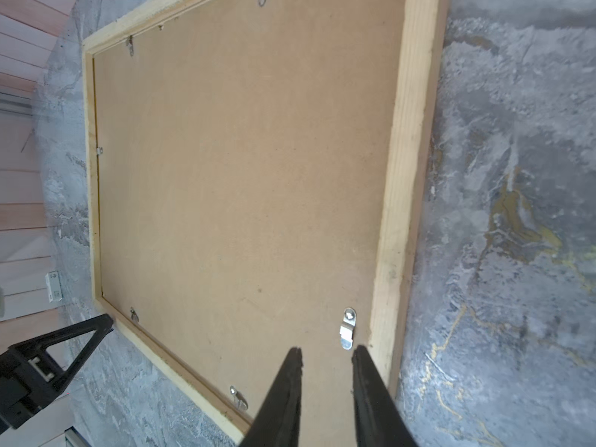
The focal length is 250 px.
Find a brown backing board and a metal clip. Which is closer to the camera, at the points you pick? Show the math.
Brown backing board: at (260, 121), depth ~ 18.2 cm
Metal clip: at (350, 314), depth ~ 15.3 cm
Comparison: 15.3 < 18.2
Closer: metal clip
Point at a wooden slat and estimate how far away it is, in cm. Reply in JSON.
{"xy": [32, 12], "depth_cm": 39.3}
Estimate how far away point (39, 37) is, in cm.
43.6
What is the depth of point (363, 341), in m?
0.149
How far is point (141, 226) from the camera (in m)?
0.300
